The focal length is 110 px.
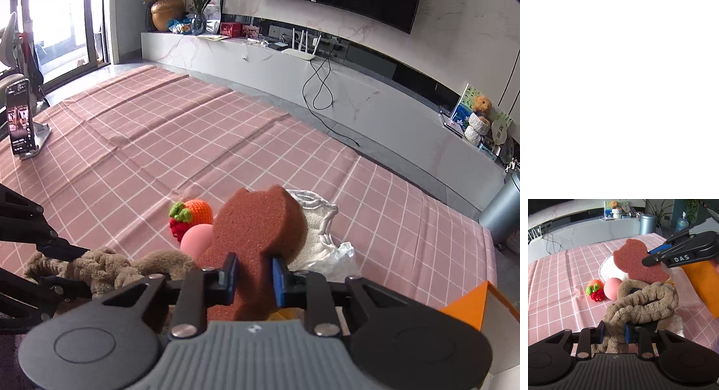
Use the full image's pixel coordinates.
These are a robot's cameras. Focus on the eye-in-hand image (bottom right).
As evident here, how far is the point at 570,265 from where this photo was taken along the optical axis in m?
0.362

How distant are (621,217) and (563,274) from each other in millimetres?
1453

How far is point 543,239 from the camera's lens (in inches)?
37.04

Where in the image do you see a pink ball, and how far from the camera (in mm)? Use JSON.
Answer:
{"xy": [612, 288], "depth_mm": 241}

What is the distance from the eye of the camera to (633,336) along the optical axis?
9.6 cm

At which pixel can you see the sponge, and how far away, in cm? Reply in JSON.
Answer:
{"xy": [632, 257], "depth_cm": 20.6}

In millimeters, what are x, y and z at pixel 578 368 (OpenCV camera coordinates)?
(-24, 41, 47)

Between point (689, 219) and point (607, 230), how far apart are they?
6.816 feet

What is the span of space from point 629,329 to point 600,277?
0.747ft

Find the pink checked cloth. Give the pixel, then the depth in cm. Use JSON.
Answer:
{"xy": [549, 290], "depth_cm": 28.4}

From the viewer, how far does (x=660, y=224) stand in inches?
62.83

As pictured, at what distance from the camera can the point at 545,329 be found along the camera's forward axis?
20.5 centimetres

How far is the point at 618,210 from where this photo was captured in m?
1.207

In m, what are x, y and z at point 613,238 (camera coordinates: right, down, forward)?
(-0.130, -0.804, 1.434)

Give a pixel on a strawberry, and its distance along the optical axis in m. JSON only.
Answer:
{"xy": [595, 290], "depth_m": 0.241}

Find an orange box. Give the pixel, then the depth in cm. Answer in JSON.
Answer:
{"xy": [707, 287], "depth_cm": 25.0}

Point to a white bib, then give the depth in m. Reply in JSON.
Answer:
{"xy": [610, 269], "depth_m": 0.297}

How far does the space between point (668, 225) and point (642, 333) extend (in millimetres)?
2641

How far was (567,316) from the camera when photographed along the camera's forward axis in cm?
23.4

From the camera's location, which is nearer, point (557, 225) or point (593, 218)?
point (557, 225)

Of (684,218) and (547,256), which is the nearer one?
(547,256)

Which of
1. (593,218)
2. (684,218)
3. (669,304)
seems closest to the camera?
(669,304)

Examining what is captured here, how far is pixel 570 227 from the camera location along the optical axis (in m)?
1.096
